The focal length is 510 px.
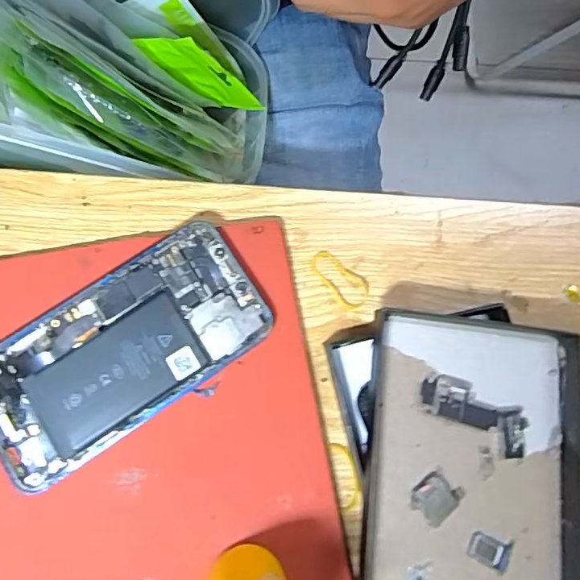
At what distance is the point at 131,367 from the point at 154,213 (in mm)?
83

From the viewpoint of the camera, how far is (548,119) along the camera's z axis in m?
1.144

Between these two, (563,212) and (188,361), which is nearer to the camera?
(188,361)

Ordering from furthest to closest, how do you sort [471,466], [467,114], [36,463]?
1. [467,114]
2. [471,466]
3. [36,463]

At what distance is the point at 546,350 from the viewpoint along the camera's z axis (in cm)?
28.1

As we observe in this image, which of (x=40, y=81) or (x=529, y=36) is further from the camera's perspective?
(x=529, y=36)

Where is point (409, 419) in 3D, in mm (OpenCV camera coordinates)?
(56, 60, 269)

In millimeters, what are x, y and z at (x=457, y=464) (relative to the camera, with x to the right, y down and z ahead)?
(78, 80, 272)

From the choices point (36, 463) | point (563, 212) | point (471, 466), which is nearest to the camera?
point (36, 463)

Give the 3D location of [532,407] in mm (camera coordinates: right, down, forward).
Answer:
(116, 54, 279)

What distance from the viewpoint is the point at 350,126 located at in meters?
0.381

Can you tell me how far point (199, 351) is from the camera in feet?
0.846

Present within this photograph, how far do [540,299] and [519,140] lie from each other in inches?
36.89

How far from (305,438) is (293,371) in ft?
0.106

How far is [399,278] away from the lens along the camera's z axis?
0.951 feet

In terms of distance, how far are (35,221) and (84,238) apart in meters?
0.030

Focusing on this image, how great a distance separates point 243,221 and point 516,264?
15.4 cm

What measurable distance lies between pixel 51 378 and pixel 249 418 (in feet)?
0.328

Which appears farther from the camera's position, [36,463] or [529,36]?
[529,36]

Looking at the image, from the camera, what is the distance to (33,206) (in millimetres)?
261

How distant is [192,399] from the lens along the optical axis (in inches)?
10.37

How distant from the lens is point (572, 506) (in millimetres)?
275

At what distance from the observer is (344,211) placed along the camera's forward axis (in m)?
0.287
